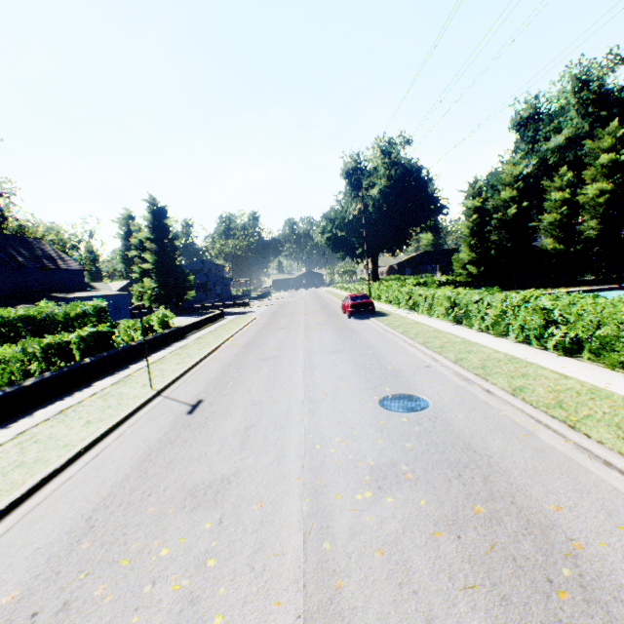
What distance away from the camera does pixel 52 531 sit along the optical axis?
413 cm

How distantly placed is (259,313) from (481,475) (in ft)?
94.9

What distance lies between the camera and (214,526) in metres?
3.94

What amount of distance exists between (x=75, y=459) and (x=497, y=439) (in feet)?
25.4

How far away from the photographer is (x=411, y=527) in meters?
3.64

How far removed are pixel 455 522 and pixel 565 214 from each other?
41.3 m

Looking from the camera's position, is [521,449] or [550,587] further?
[521,449]

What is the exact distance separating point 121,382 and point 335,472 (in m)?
9.00

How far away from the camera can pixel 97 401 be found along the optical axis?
8922 mm

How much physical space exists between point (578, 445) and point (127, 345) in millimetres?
15469

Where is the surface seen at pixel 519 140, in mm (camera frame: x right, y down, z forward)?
(30775, -25417, 46344)

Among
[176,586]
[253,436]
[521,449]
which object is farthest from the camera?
[253,436]

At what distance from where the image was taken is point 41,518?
442 centimetres

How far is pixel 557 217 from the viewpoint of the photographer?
3400cm

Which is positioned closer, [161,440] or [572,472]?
[572,472]

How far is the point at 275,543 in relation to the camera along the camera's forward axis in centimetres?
360

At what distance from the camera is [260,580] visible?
317cm

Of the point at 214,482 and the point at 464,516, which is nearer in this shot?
the point at 464,516

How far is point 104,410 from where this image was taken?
8094 millimetres

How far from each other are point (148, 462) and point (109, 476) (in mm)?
594

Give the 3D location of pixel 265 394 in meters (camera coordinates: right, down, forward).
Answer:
(-1.26, 2.24, 8.50)

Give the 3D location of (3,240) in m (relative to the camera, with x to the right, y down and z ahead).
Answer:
(-33.35, -7.74, 33.72)

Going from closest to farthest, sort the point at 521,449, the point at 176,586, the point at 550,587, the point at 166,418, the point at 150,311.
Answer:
1. the point at 550,587
2. the point at 176,586
3. the point at 521,449
4. the point at 166,418
5. the point at 150,311
